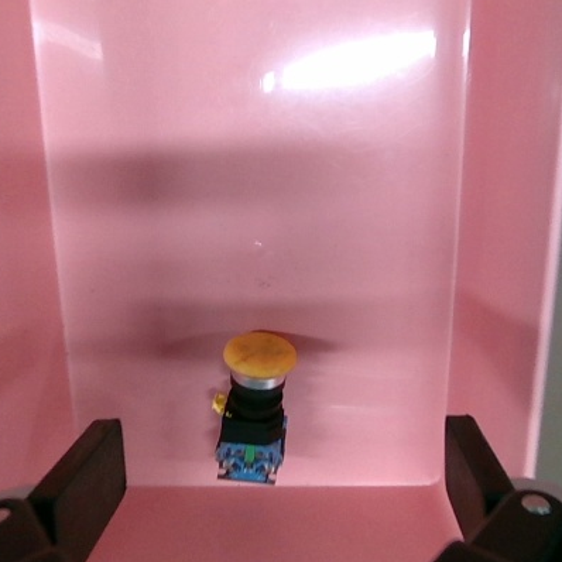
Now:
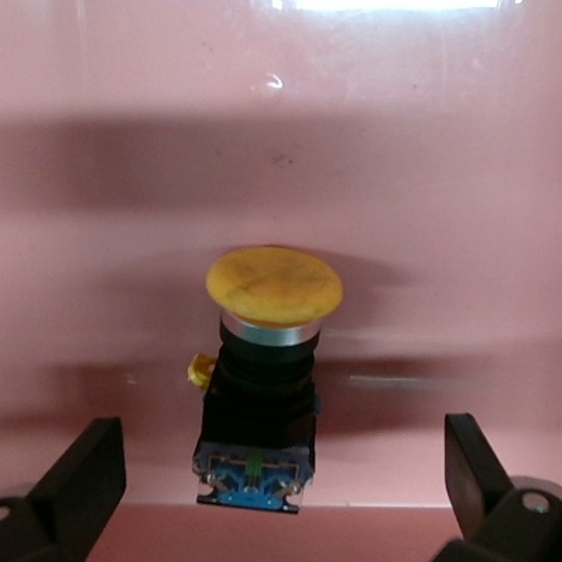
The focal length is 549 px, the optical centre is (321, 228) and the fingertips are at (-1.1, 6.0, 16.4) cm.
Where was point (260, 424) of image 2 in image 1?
[252, 431]
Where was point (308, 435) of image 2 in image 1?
[280, 439]
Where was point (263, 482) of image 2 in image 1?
[255, 465]
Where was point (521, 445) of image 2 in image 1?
[410, 446]
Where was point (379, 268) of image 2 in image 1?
[319, 342]
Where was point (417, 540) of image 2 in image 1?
[349, 504]
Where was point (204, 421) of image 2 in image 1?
[222, 431]
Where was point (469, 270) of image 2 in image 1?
[370, 342]
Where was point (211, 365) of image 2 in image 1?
[225, 399]
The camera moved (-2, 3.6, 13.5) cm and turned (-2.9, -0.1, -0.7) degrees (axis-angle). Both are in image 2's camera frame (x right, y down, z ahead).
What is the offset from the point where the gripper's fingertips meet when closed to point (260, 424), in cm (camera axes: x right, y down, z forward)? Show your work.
Match in image 1: (252, 431)
Lens distortion: small, but there's too little parallax to triangulate reliably
Estimated depth ≈ 15.9 cm
Right of the camera = (x − centre x) × depth / focal length = (260 − 321) × 15.9 / 549 = -1.8 cm
Down from the camera = (y − centre y) × depth / focal length = (424 − 228) × 15.9 / 549 = 5.7 cm
From the fingertips = (right, down, depth) − fingertips = (-1.8, 5.7, 15.9) − (-1.1, 6.0, 16.4) = (-0.7, -0.3, -0.5) cm
If I closed now, would that point be between the fingertips? yes
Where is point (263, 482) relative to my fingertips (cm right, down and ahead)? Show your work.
Match in image 1: (255, 465)
Lens distortion: small
Without the rotation = (255, 465) rotated by (2.9, 0.1, 0.7) degrees = (255, 432)
Disparity in y = 432 − 482 = -50 px
Pixels from centre = 432 − 228 = 204 px
Depth = (focal length × move down − pixels from centre × move ahead) / disparity = (549 × 3.6 − 204 × 13.5) / (-50) = (1976.4 − 2754) / (-50) = -777.6 / (-50) = 15.6 cm
Right of the camera = (x − centre x) × depth / focal length = (263 − 321) × 15.6 / 549 = -1.6 cm
Down from the camera = (y − centre y) × depth / focal length = (482 − 228) × 15.6 / 549 = 7.2 cm
From the fingertips = (right, down, depth) − fingertips = (-1.6, 7.2, 15.6) − (-1.1, 6.0, 16.4) = (-0.5, 1.2, -0.8) cm
If I closed now, would that point be between the fingertips? maybe
